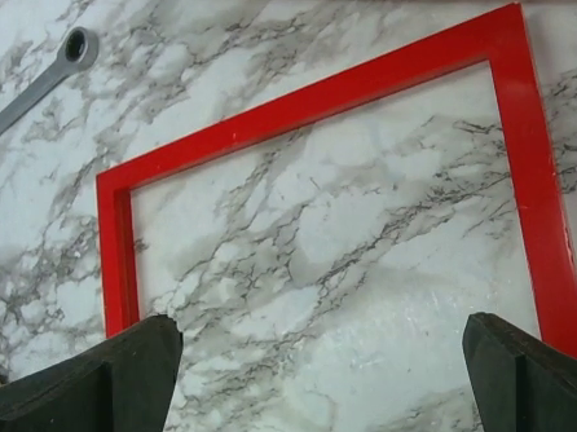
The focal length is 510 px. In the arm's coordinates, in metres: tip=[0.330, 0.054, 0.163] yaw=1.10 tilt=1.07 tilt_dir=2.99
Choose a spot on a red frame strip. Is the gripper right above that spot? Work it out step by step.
Red frame strip: pixel (492, 36)
Going straight down, the gripper lands at: (467, 320)
Offset right in the image: about 0.025 m
Offset up in the image: about 0.144 m
Image right, in the arm's axes = (cos(yaw), sin(yaw)) = (cos(1.10), sin(1.10)) = (0.454, 0.891)
Image up, in the arm's axes = (-sin(yaw), cos(yaw)) = (-0.891, 0.454)
Move = offset right * image right + offset up * image up = 0.025 * (0.454, 0.891) + 0.144 * (-0.891, 0.454) = (-0.117, 0.088) m
Target = tip + move = (0.330, 0.054) + (-0.117, 0.088) = (0.213, 0.142) m
Distance to move = sqrt((-0.117)^2 + 0.088^2) = 0.146 m
Lined up (within 0.02 m)? 0.146 >= 0.02, so no
